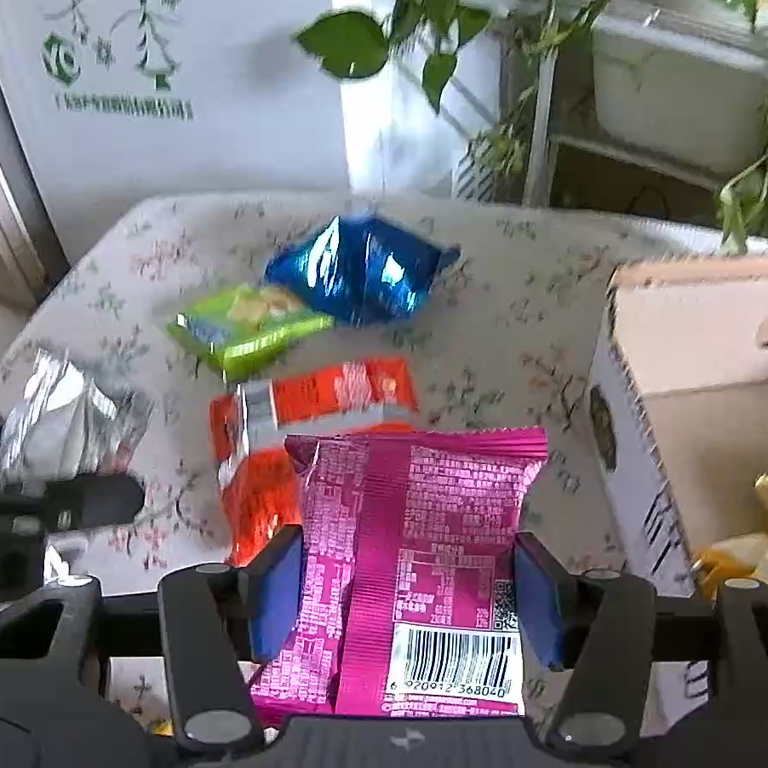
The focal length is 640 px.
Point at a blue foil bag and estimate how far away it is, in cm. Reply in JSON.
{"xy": [361, 269], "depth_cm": 31.7}
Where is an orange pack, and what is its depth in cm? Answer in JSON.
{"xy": [356, 396], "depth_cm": 27.8}
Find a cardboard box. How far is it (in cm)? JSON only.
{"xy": [734, 369], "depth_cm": 28.8}
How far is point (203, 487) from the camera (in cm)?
28.2
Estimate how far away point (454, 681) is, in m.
0.122
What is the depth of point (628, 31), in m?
0.302
